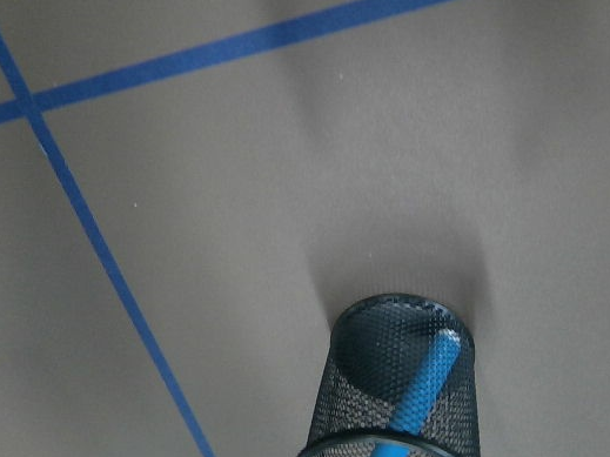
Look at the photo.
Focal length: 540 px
> Distance from camera to pixel (x=373, y=275): does it exceed 380 mm? (Y/N)
N
> Distance from camera to pixel (x=239, y=79): does it exceed 400 mm? (Y/N)
N
> Distance from camera to pixel (x=543, y=438): does it exceed 490 mm? (Y/N)
N
